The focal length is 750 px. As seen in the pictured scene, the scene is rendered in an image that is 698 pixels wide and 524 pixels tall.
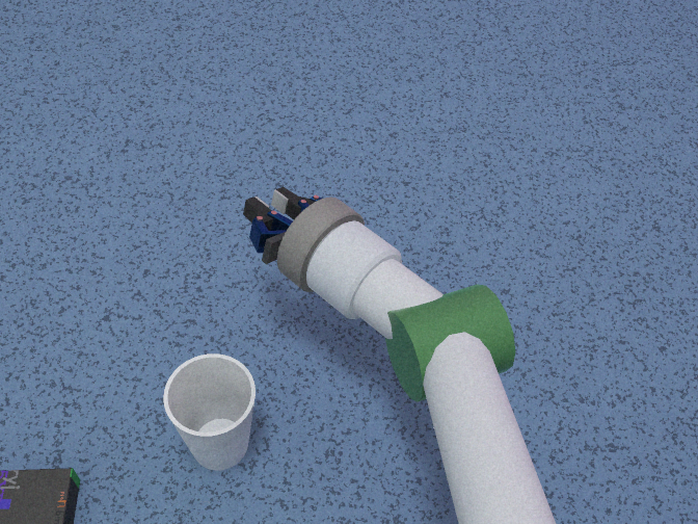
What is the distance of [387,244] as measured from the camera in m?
0.56

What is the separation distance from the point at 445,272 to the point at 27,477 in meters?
0.41

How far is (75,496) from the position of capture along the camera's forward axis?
1.952ft

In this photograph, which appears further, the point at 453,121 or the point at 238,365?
the point at 453,121

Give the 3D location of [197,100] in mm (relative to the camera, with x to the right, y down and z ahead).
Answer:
(-176, -188, 879)

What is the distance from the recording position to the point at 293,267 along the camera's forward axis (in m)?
0.57

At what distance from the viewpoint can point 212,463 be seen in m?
0.60

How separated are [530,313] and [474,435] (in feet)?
1.05

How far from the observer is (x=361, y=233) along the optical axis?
1.840 ft

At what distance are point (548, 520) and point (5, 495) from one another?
0.41 m

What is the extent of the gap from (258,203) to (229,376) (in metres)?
0.14

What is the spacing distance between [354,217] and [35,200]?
15.05 inches

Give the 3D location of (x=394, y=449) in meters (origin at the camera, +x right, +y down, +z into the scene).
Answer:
(0.038, 0.159, 0.640)

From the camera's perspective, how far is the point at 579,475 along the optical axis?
63.5 centimetres

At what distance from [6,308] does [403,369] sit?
1.290ft

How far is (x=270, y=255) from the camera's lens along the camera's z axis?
22.42 inches

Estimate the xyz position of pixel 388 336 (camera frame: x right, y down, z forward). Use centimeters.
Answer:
(2.9, 5.3, 54.1)

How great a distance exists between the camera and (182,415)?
59.4 cm

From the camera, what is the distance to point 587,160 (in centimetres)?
85.7
